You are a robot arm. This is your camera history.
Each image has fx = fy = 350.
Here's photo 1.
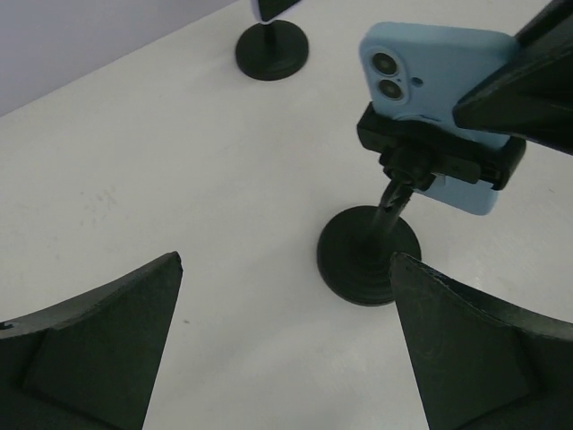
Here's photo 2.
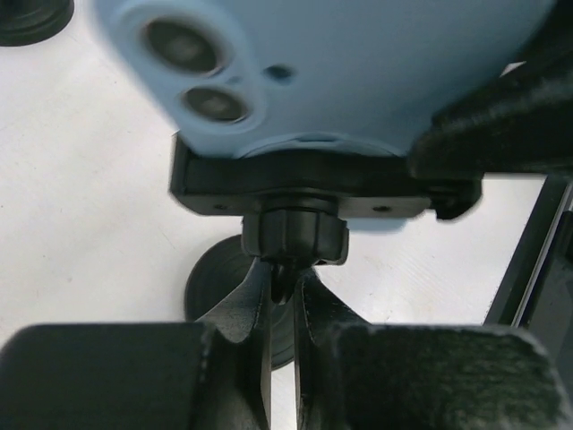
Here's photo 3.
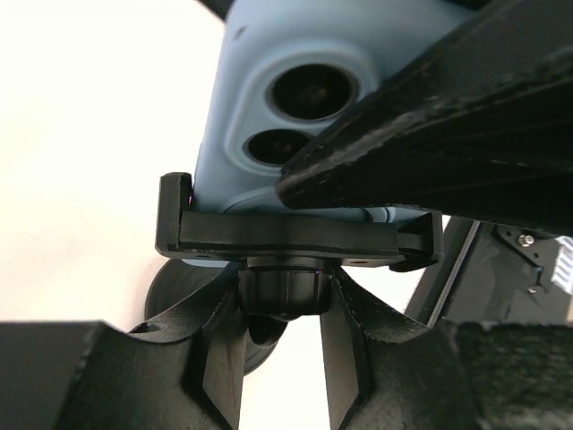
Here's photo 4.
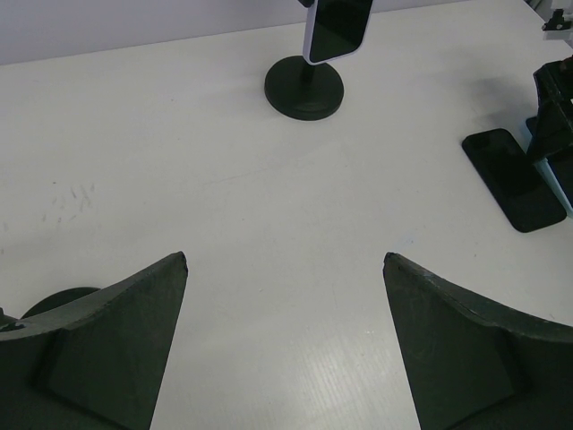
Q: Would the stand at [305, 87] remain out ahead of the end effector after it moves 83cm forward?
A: No
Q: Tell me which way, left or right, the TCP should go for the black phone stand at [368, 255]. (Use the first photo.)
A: right
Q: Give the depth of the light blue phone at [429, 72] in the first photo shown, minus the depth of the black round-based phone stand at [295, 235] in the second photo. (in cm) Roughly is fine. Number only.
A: 6
